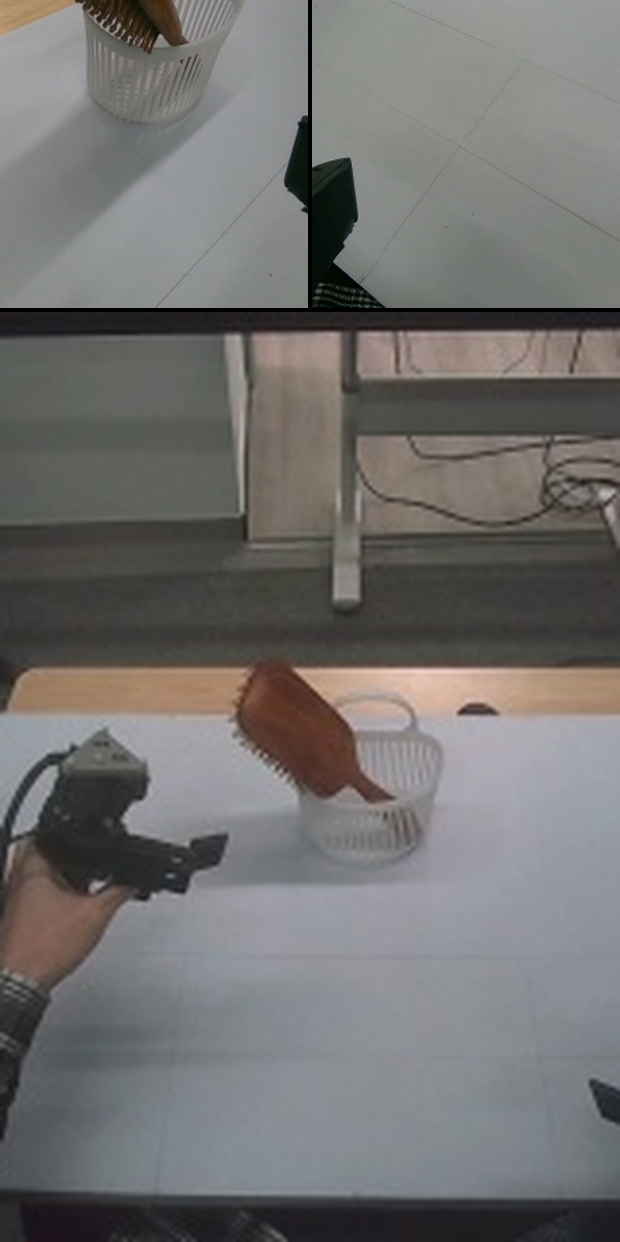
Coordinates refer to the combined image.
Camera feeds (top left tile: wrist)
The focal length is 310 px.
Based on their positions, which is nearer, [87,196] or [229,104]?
[87,196]

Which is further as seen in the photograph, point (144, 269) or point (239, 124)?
point (239, 124)

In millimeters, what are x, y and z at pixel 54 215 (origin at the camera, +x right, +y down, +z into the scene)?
(-76, 47, 223)

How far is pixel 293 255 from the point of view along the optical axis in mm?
245

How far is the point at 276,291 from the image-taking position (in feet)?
0.74

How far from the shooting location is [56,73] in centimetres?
30.1

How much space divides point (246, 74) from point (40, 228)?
0.881ft

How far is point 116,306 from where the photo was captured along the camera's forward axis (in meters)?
0.20

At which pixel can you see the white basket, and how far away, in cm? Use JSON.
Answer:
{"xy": [155, 76], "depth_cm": 22.6}

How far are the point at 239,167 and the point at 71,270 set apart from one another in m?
0.17

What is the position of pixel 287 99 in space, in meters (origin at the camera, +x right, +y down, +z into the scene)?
(0.139, -0.058, 0.340)

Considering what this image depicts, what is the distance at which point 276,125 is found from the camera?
316 mm

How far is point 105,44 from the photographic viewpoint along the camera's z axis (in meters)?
0.22

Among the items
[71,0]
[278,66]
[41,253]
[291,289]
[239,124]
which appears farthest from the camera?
[71,0]

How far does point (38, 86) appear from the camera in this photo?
0.942ft

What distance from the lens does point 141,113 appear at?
26.9 centimetres

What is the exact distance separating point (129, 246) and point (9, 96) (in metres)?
0.18

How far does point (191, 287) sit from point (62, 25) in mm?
303
